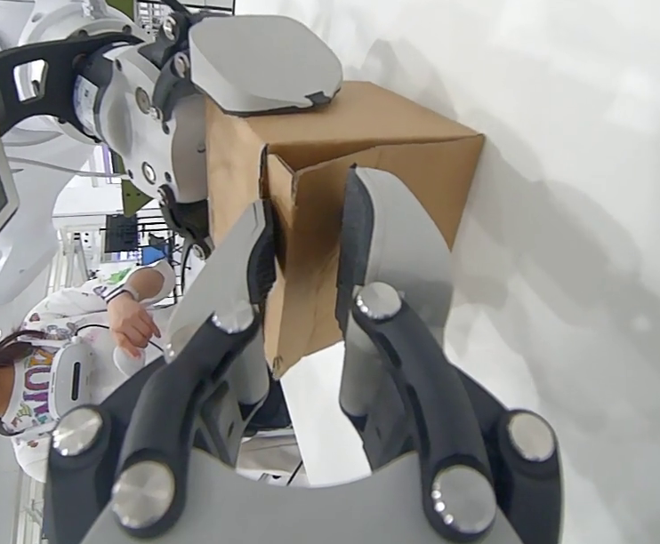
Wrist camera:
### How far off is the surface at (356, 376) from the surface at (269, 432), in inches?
roughly 39.2 inches

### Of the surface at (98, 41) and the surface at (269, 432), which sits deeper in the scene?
the surface at (269, 432)

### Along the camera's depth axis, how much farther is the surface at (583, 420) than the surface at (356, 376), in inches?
roughly 1.3 inches

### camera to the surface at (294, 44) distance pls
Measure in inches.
roughly 5.6 inches

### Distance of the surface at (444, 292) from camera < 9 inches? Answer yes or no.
yes

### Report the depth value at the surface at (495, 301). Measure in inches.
roughly 6.0 inches

